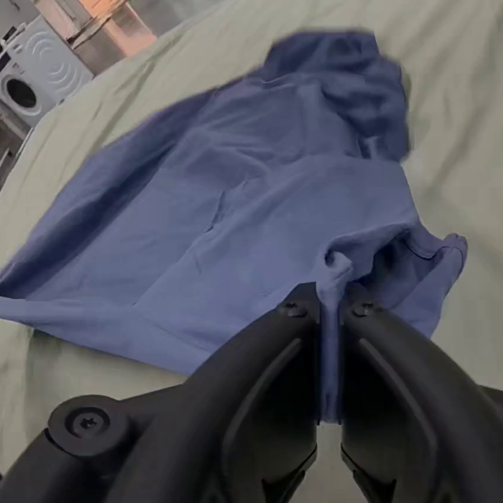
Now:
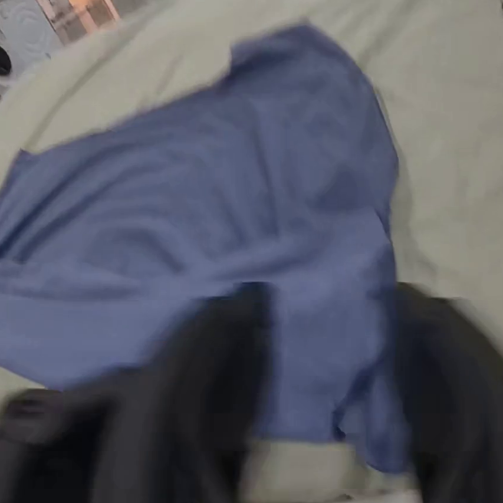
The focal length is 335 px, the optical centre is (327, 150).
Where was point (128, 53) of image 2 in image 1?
[131, 108]
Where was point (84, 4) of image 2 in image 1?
[105, 14]
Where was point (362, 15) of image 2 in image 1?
[411, 58]
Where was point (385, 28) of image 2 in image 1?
[447, 83]
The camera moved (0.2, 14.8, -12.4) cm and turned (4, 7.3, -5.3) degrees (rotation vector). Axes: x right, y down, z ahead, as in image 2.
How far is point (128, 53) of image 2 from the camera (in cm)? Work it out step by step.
In image 1: (131, 108)
Lens distortion: too large to triangulate
Estimated depth ≈ 70.0 cm
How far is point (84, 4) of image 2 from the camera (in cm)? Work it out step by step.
In image 1: (105, 14)
Lens distortion: too large to triangulate
Estimated depth ≈ 503.0 cm
